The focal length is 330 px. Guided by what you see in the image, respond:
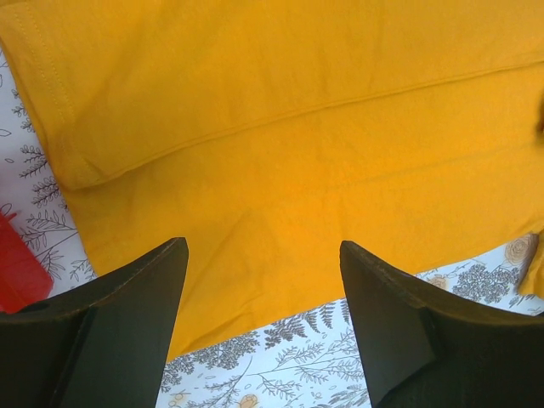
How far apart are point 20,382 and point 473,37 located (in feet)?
1.066

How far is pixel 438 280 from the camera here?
0.330 meters

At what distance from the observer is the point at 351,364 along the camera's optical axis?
33.7 cm

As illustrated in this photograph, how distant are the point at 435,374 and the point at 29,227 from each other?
0.251 meters

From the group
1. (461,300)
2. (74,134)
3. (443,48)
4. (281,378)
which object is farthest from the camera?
(281,378)

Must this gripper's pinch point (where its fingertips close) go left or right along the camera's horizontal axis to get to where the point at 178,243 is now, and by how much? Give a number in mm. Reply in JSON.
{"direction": "left", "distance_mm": 35}

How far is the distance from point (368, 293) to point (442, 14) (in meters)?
0.238

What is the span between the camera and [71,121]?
0.663 feet

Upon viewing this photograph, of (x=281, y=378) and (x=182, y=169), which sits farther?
(x=281, y=378)

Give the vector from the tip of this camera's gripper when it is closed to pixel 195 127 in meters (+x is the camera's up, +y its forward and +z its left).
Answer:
(0.072, 0.075, 0.045)

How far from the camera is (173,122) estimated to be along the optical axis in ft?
0.716

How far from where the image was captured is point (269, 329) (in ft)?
0.980

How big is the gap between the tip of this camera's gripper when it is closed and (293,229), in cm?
12.2

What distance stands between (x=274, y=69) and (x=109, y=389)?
0.206 metres

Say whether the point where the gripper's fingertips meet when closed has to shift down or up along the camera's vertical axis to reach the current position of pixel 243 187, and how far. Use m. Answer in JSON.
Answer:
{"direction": "up", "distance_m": 0.033}

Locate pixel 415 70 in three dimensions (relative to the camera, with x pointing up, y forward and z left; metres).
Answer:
(0.104, 0.250, -0.114)

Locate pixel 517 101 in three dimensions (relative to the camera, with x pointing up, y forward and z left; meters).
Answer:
(0.091, 0.283, -0.217)

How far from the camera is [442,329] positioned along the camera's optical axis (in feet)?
0.209

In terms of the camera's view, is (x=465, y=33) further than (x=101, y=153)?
Yes

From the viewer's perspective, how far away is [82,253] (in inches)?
9.37

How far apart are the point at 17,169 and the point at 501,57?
0.366 m

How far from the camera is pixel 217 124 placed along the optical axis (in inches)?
8.98

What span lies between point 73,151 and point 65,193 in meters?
0.030

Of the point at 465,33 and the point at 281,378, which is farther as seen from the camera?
the point at 281,378

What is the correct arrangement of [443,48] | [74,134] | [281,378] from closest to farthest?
[74,134] < [443,48] < [281,378]

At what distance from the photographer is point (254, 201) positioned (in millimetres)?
253

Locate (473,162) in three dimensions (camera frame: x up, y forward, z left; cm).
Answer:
(3.9, 29.2, -18.5)
